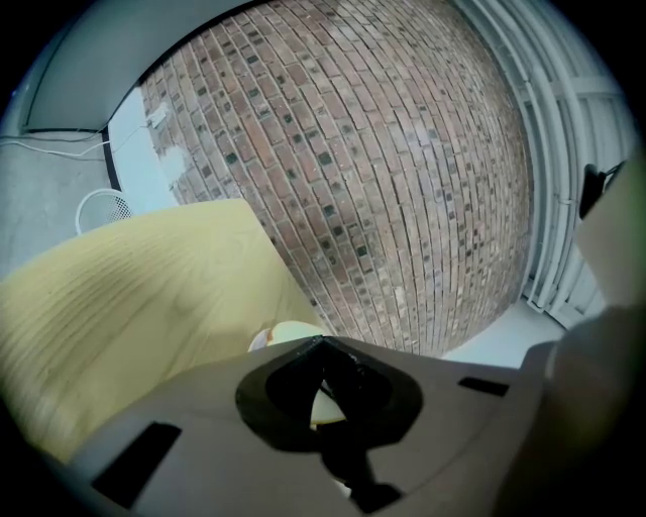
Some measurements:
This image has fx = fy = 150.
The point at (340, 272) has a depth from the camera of 674 millimetres.
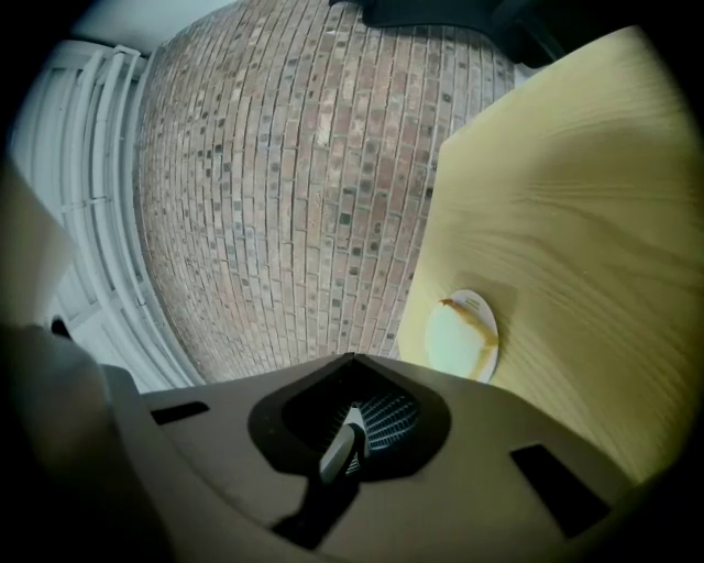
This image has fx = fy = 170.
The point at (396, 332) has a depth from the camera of 860 millimetres.
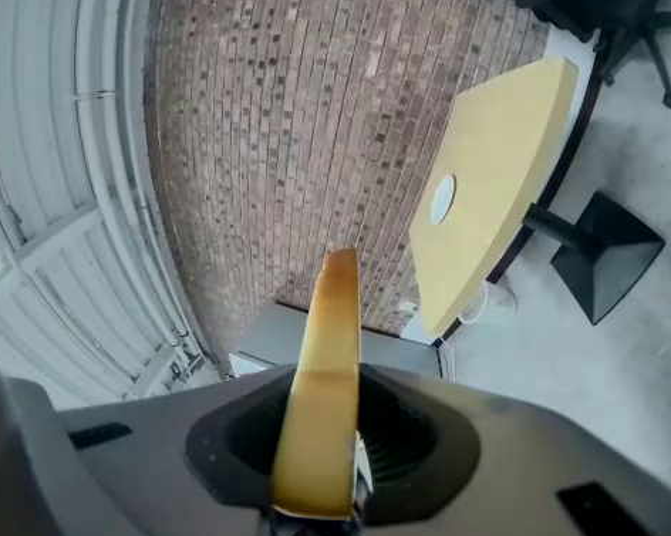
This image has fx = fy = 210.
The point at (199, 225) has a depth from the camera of 1557 millimetres.
